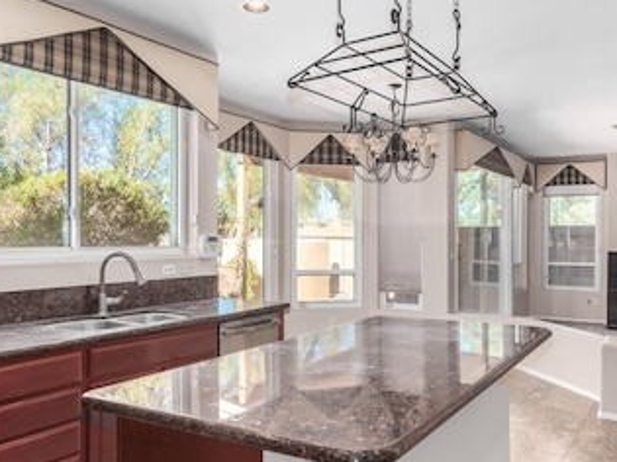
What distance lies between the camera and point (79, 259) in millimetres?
3365

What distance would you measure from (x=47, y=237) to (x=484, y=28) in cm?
289

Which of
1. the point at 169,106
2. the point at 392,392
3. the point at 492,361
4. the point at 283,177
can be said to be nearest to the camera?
the point at 392,392

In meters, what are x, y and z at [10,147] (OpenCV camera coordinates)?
(-1.58, -0.44, 3.19)

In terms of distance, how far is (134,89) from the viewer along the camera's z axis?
357 cm

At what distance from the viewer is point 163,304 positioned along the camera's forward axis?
3.85m

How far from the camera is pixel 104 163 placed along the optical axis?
12.1 ft

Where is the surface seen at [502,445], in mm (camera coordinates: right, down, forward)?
(901, 997, 2699)

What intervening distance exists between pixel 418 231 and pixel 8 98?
418 centimetres

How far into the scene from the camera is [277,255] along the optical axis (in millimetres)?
5923

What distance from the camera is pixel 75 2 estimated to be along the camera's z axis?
10.6ft

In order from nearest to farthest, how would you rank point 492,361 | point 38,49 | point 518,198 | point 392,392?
point 392,392 < point 492,361 < point 38,49 < point 518,198

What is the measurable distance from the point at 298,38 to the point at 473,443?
9.05ft

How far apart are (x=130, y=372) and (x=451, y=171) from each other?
4.29 m

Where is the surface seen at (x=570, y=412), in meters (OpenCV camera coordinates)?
(2.04, 1.41, 4.50)

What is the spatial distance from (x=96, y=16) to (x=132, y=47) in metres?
0.25

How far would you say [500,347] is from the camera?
2255 millimetres

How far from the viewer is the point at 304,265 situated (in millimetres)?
6141

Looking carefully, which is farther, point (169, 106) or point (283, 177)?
point (283, 177)

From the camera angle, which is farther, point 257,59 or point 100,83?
point 257,59

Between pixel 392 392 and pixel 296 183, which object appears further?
pixel 296 183

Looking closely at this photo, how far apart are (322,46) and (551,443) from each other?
10.1ft

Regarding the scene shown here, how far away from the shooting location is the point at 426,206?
20.3ft
